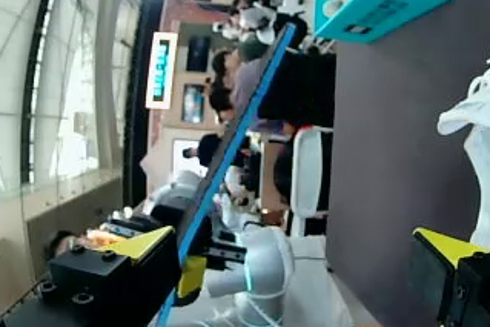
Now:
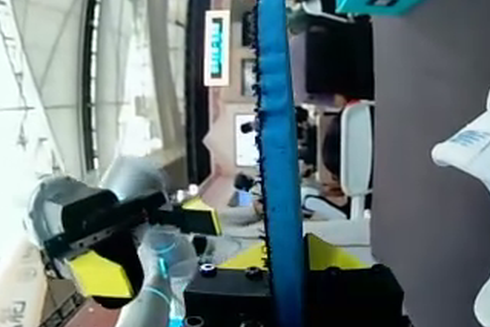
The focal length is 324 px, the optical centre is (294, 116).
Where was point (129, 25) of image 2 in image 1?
[76, 38]
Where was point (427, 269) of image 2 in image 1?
[393, 266]
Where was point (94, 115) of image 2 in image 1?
[33, 127]
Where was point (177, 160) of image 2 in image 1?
[113, 181]
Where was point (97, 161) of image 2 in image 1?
[33, 175]
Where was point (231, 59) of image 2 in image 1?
[174, 83]
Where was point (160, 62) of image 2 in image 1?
[103, 79]
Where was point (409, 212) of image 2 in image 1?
[371, 219]
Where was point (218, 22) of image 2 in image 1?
[165, 44]
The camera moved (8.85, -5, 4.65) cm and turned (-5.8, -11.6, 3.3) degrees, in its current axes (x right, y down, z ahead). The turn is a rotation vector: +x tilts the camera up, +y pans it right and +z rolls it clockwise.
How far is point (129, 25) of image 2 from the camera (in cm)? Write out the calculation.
In image 1: (76, 38)
Lens distortion: too large to triangulate
Estimated depth ≈ 577.6 cm
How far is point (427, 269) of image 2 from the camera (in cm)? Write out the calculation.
In image 1: (393, 266)
Lens distortion: too large to triangulate
Estimated depth ≈ 51.0 cm
